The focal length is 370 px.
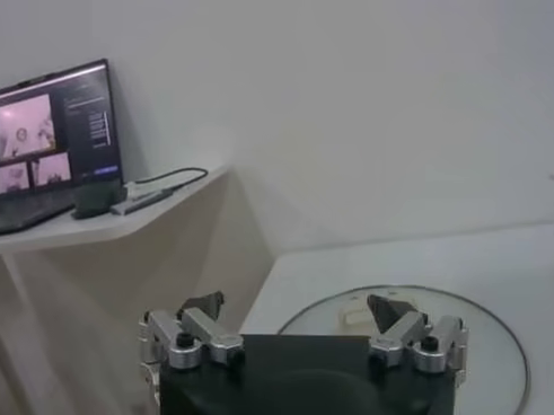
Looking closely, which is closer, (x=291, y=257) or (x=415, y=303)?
(x=415, y=303)

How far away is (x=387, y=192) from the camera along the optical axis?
0.687 m

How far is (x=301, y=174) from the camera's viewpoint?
72.1 centimetres

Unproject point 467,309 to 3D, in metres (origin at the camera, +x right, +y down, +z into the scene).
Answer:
(0.242, 0.130, 0.464)

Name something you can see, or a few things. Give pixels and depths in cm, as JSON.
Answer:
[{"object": "cover", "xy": [483, 337], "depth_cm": 41.3}, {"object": "laptop", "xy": [33, 135], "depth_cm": 80.2}]

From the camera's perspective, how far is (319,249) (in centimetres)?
73.7

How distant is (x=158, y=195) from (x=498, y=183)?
22.05 inches

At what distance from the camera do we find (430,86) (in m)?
0.621

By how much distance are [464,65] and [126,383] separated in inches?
43.27

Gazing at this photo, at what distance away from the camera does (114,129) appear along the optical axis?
2.478ft

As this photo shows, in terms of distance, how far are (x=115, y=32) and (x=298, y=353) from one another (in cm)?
78.5

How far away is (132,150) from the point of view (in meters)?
0.801

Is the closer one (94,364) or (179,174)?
(179,174)

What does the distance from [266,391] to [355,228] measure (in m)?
0.609

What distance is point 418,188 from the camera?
0.671 metres

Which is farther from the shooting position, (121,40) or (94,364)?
(94,364)

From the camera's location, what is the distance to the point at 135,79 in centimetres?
75.5

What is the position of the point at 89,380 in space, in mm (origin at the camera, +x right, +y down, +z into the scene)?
(-534, 493, 1055)
